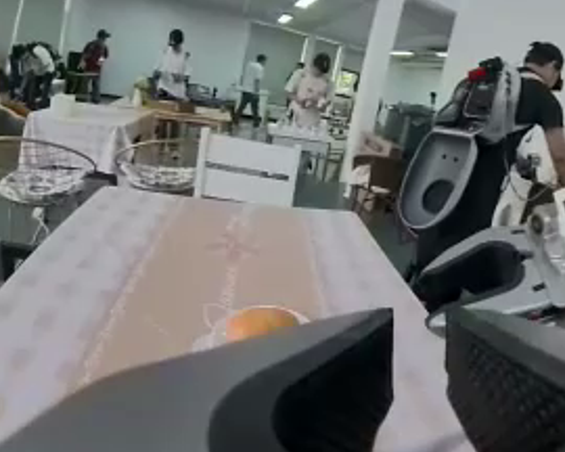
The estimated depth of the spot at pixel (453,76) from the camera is 2.97 metres.
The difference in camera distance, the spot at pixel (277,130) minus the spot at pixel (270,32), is -2.19 metres.
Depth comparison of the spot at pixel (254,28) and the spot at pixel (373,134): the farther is the spot at pixel (254,28).
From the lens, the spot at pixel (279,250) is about 0.73 metres away.
